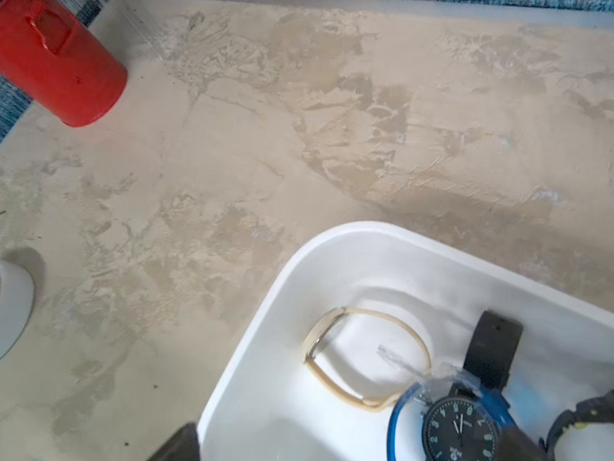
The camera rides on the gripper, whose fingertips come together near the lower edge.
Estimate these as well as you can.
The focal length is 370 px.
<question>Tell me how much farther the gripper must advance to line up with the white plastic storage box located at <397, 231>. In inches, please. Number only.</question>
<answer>4.3</answer>
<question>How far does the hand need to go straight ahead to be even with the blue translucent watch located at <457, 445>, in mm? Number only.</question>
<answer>69</answer>
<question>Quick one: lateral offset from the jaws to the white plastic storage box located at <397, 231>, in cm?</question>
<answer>2.4 to the right</answer>
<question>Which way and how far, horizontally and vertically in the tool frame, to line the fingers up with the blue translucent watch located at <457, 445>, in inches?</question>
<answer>2.3 to the right; 3.5 down</answer>
